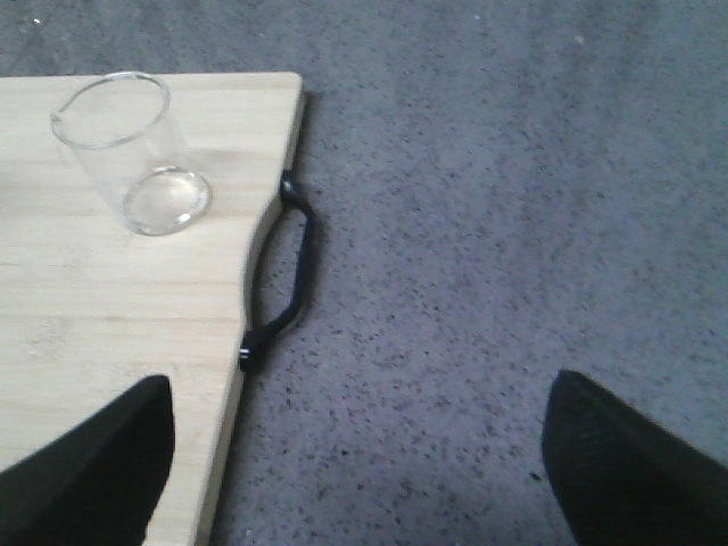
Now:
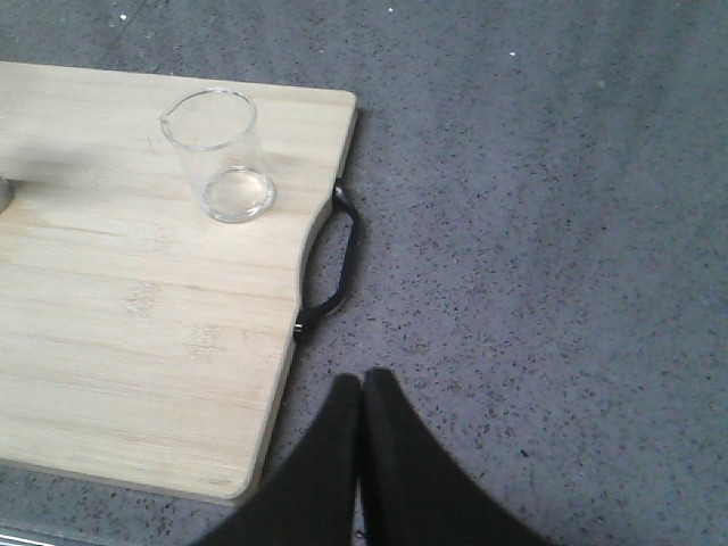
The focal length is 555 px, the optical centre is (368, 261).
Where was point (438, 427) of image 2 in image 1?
[427, 456]
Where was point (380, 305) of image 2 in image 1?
[346, 314]
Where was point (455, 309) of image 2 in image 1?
[436, 309]
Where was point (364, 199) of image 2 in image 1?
[319, 192]
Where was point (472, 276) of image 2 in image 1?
[453, 268]
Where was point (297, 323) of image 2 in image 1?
[243, 348]
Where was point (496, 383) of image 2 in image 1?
[493, 393]
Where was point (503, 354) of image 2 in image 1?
[497, 356]
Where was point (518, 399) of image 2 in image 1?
[520, 410]
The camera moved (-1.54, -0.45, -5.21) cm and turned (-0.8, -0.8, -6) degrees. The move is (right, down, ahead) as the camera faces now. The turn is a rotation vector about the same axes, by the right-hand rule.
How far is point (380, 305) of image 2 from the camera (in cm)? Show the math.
Match in image 1: (346, 314)
Lens distortion: small
Without the rotation = (346, 314) rotated by (0.8, 0.8, 6) degrees = (349, 304)
Disparity in x = 349 - 380 = -31 px
Pixels from centre = 349 - 368 = -19 px
Depth = (focal length * move right - pixels from centre * move ahead) / disparity = (555 * (-1.54) - (-19) * (-5.21)) / (-31) = (-854.7 - 98.99) / (-31) = -953.69 / (-31) = 30.8 cm
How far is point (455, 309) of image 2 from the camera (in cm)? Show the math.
Match in image 1: (436, 309)
Lens distortion: small
Without the rotation = (436, 309) rotated by (0.8, 0.8, 6) degrees = (439, 309)
Disparity in x = 439 - 455 = -16 px
Pixels from centre = 439 - 368 = 71 px
Depth = (focal length * move right - pixels from centre * move ahead) / disparity = (555 * (-1.54) - 71 * (-5.21)) / (-16) = (-854.7 - (-369.91)) / (-16) = -484.79 / (-16) = 30.3 cm
